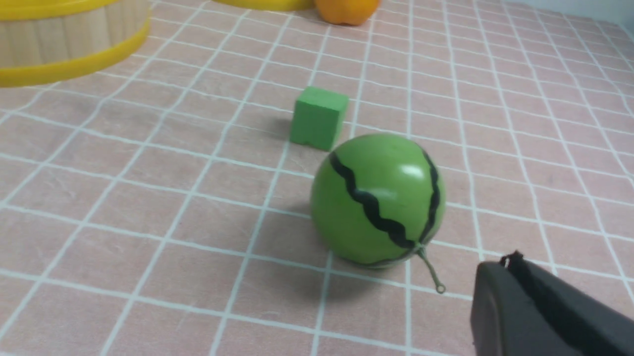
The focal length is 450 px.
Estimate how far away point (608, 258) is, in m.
0.311
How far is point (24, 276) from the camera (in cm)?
23.4
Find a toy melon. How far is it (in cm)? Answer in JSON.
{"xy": [377, 192], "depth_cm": 22.3}
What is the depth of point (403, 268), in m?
0.275
